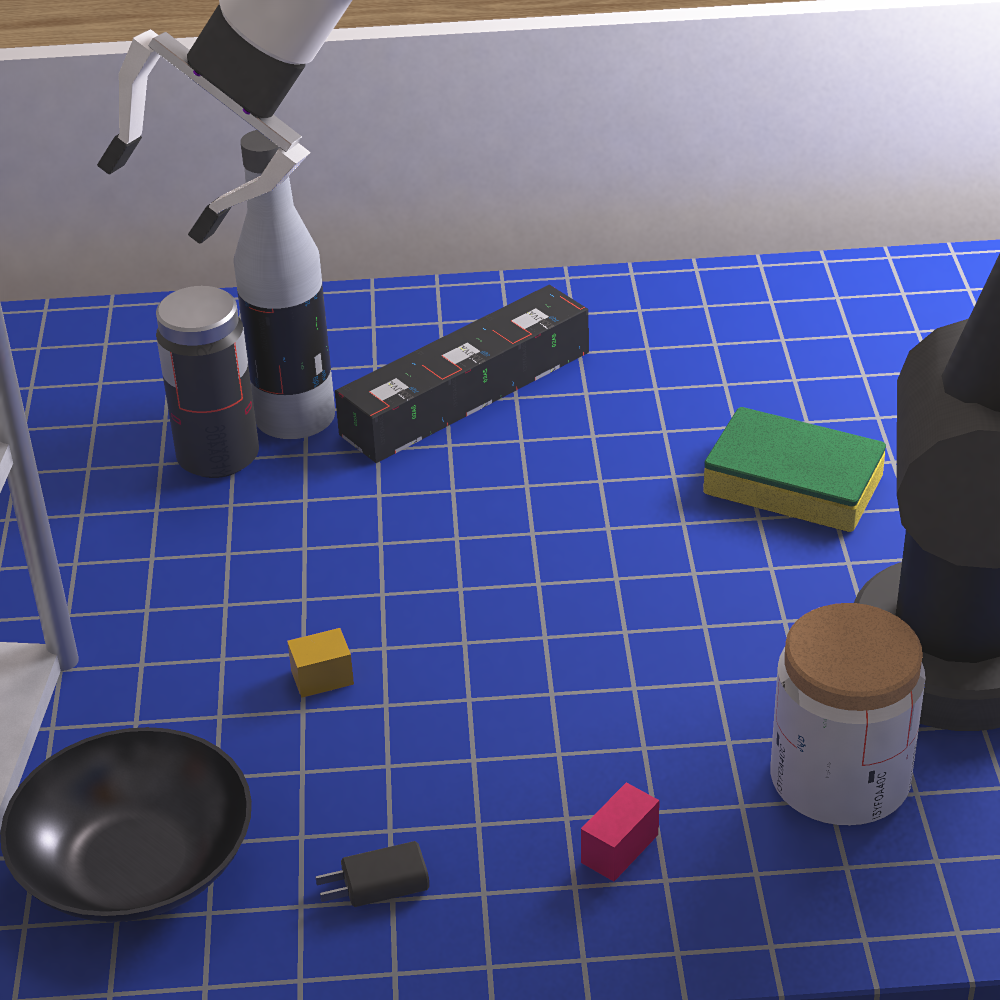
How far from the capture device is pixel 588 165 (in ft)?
5.62

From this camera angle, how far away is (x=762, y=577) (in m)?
1.40

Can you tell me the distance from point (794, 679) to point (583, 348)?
0.48 metres

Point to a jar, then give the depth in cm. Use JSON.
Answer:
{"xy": [847, 713], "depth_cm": 116.7}

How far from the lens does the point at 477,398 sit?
5.056ft

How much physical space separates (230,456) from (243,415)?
0.105 ft

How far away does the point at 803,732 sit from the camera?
118.7 centimetres

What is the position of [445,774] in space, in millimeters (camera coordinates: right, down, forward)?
(-33, 166, 1268)

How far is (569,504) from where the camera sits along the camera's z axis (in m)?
1.46

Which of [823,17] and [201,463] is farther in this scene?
[823,17]

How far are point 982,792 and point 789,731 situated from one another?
5.32 inches

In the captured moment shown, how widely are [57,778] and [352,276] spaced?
0.65 m

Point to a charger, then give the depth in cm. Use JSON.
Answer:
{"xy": [379, 875], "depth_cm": 118.7}

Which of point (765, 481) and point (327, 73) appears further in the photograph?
point (327, 73)

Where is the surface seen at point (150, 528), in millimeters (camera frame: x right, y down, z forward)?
(-243, 20, 1456)

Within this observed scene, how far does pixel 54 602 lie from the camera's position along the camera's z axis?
1312 mm

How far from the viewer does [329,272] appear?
1762 millimetres

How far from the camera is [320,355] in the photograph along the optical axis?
149.9 centimetres

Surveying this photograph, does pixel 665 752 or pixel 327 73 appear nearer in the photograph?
pixel 665 752
